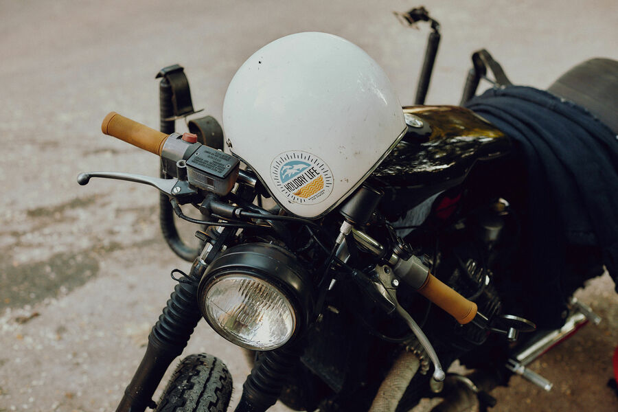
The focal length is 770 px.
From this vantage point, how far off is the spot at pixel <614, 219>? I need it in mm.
The depth is 1456 mm.
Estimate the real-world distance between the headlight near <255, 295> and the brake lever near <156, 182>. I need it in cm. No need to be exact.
Just about 22 cm.
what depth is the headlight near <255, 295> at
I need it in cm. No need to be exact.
I'd say 105 cm.
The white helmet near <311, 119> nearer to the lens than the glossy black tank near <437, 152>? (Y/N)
Y
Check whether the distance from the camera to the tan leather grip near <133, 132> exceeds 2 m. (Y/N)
N
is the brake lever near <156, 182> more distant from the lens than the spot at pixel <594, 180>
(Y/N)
N
